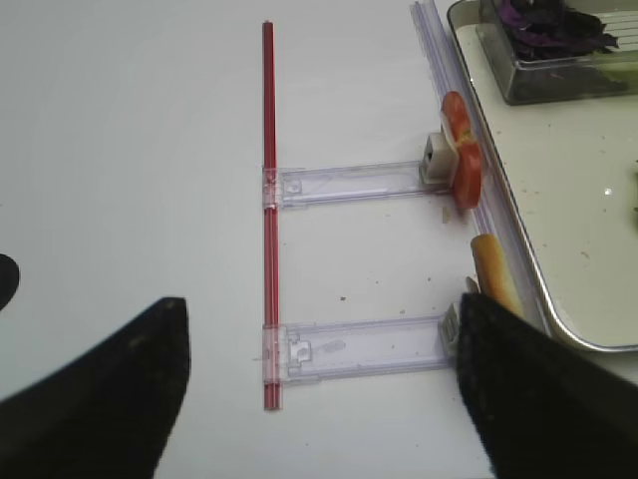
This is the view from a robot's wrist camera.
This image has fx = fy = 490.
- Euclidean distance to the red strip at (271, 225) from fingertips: 27 cm
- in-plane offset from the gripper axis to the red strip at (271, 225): left 4 cm, then down 8 cm
